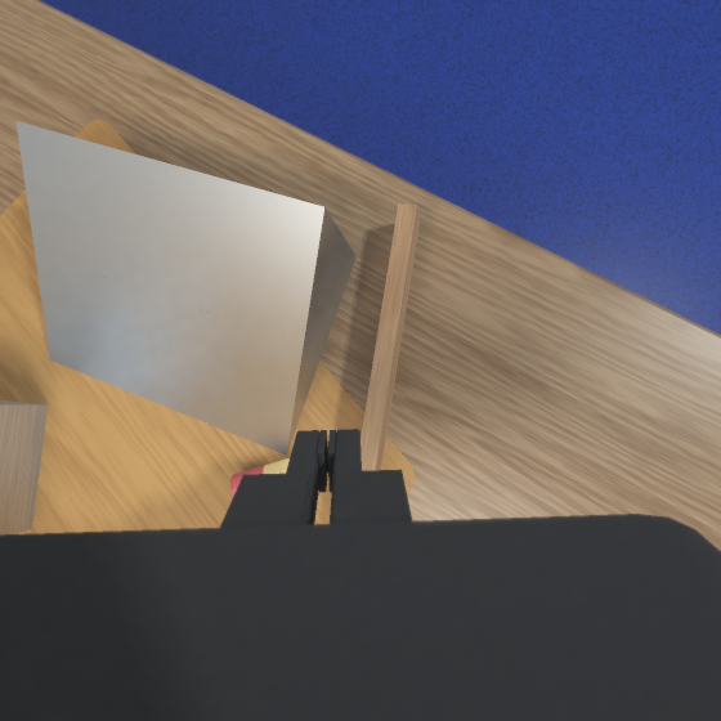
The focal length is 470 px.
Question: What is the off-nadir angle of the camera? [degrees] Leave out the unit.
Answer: 12

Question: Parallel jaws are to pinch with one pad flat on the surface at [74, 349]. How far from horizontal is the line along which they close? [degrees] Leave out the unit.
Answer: 60

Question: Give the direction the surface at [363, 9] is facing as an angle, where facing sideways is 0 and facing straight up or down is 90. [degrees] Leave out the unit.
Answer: 90

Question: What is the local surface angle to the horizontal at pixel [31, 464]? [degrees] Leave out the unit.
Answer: 90

